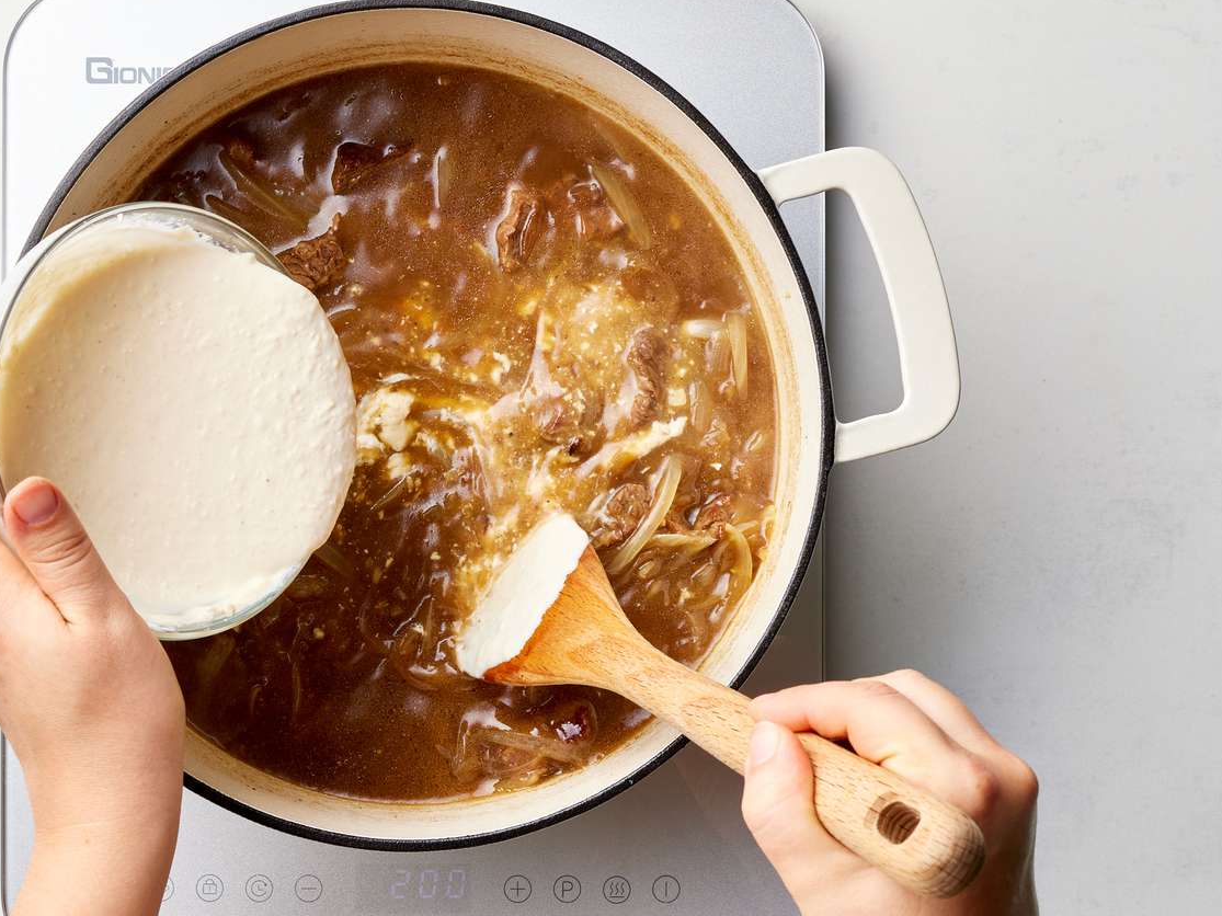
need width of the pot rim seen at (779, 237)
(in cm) 27.1 centimeters
